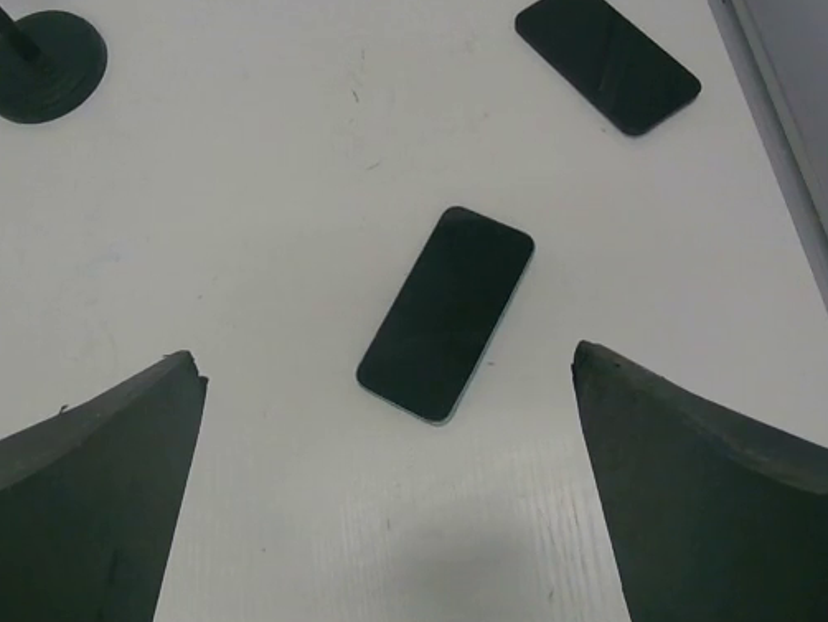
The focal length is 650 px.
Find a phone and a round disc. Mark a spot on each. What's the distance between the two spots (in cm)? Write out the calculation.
Phone: pixel (418, 365), depth ≈ 41.9 cm
Round disc: pixel (30, 93), depth ≈ 52.7 cm
Gap across the image ≈ 38.0 cm
Depth gap = 52.7 - 41.9 = 10.8 cm
Straight-line distance = √(gap across the image² + depth gap²) = √(38.0² + 10.8²) = 39.5 cm
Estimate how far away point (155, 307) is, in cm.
46.1
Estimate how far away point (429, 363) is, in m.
0.419
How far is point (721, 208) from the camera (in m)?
0.441
